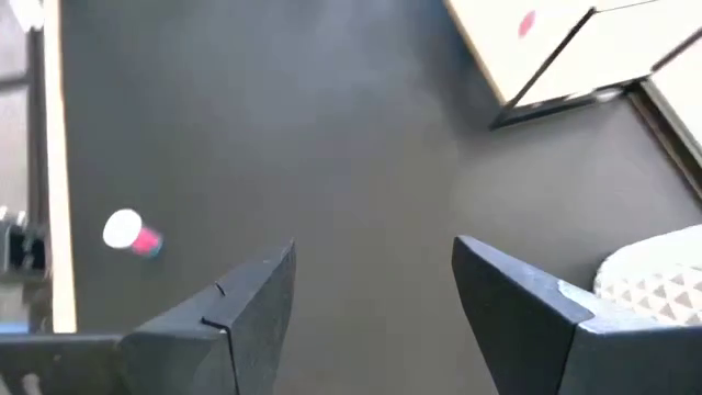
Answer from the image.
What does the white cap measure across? 2.8 cm
